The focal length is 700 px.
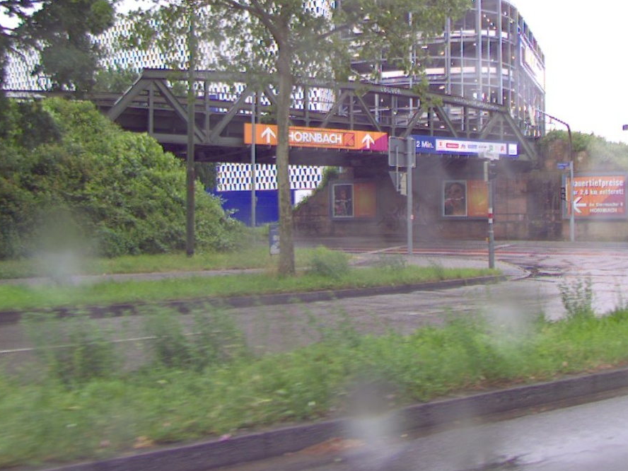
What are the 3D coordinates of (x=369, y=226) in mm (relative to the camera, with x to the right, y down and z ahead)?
(4075, -679, 50920)

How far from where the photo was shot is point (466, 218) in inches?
1886

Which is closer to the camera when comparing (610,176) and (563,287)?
(563,287)

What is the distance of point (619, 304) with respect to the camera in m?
8.43

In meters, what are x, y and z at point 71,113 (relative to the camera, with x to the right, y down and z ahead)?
(-10.50, -5.09, 29.90)

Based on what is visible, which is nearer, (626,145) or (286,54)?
(286,54)

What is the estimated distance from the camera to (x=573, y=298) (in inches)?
326

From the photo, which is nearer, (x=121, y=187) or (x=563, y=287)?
(x=563, y=287)

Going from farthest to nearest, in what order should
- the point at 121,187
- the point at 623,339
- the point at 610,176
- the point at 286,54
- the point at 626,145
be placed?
the point at 626,145 > the point at 610,176 > the point at 121,187 > the point at 286,54 > the point at 623,339

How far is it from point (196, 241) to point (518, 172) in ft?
93.2

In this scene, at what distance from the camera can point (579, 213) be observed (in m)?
44.9

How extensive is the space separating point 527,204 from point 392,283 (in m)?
33.7

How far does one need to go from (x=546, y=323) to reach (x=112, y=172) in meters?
22.2

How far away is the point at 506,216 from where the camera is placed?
153 ft

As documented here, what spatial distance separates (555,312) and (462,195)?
41.1m

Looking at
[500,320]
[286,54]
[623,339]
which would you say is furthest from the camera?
[286,54]

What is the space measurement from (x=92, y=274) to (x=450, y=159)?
37884 millimetres

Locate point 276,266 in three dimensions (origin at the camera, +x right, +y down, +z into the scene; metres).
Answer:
(-0.82, 0.64, 15.44)

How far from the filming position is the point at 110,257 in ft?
69.0

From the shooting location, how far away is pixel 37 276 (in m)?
14.2

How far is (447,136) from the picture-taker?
42457mm

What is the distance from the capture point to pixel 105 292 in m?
12.0

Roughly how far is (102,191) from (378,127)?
61.5 ft
